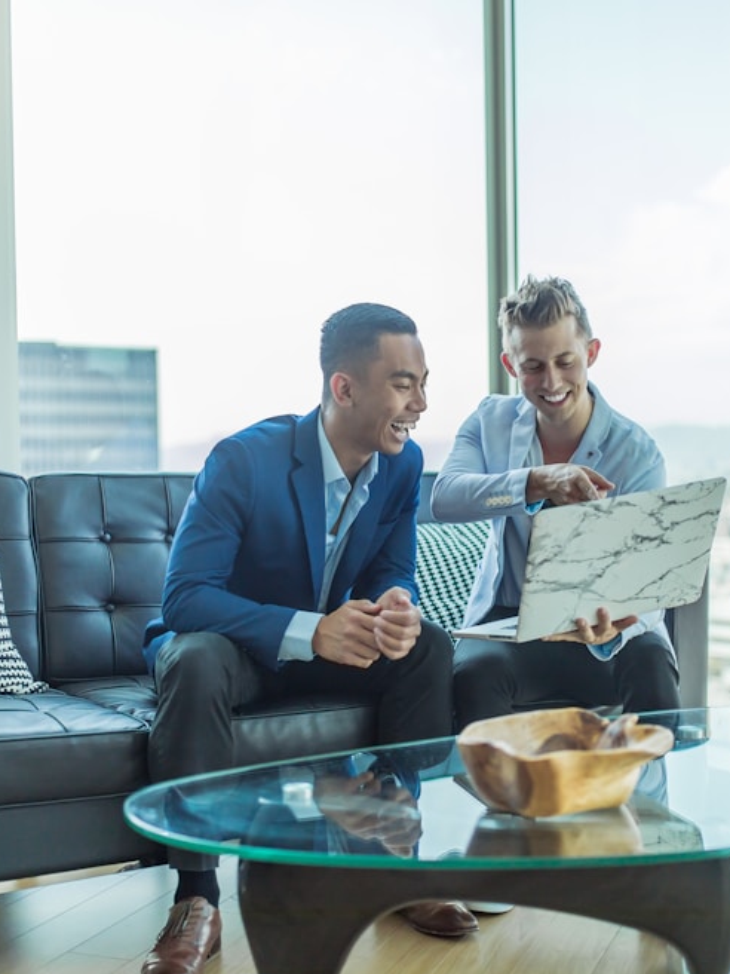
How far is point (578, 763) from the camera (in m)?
1.382
